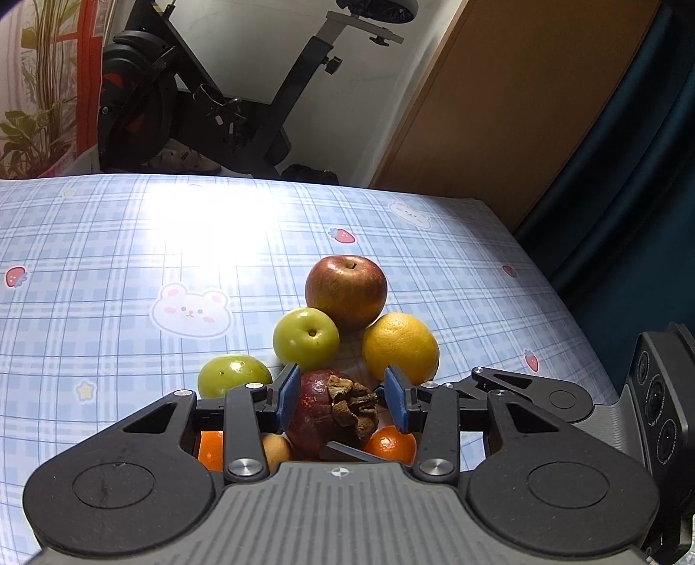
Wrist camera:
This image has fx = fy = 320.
<question>please estimate depth for the spot at pixel (x=176, y=187)
Answer in m. Roughly is fine. Tell me briefly.</question>
<answer>I'd say 0.33 meters.</answer>
<question>please estimate depth for the spot at pixel (x=319, y=89)
Answer in m. Roughly is fine. Tell me briefly.</question>
<answer>I'd say 1.03 meters.</answer>
<question>please estimate depth for the spot at pixel (x=177, y=211)
Answer in m. Roughly is fine. Tell me briefly.</question>
<answer>I'd say 0.30 meters.</answer>
<question>please estimate depth for the spot at pixel (x=228, y=77)
Answer in m. Roughly is fine. Tell me briefly.</question>
<answer>I'd say 0.96 meters.</answer>
<question>please estimate depth for the spot at pixel (x=343, y=177)
Answer in m. Roughly is fine. Tell me briefly.</question>
<answer>I'd say 1.30 meters.</answer>
